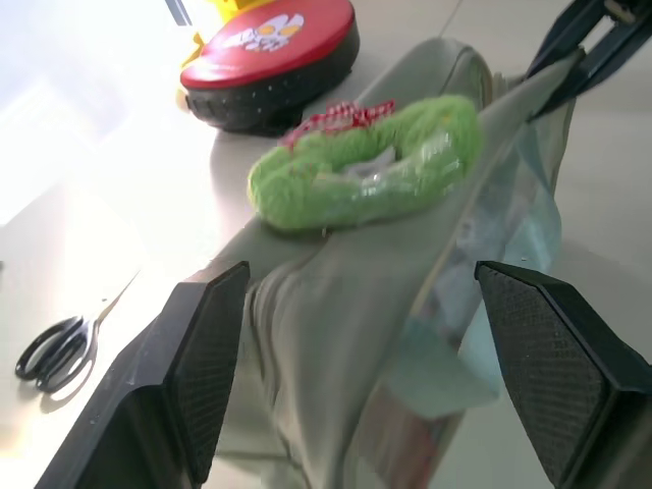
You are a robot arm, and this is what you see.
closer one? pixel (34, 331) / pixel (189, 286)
pixel (189, 286)
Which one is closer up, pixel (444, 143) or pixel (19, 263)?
pixel (444, 143)
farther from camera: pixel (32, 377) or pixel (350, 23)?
pixel (350, 23)
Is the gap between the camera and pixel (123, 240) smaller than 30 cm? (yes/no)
no
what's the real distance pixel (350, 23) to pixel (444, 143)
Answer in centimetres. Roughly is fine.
34 cm
